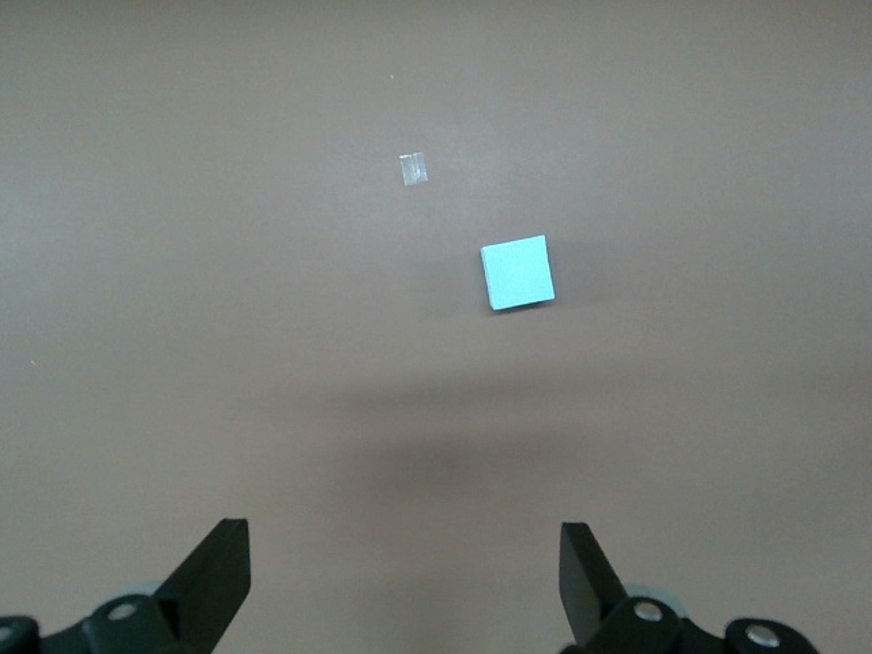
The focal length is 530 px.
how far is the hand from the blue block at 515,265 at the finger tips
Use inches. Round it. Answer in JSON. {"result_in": 16}
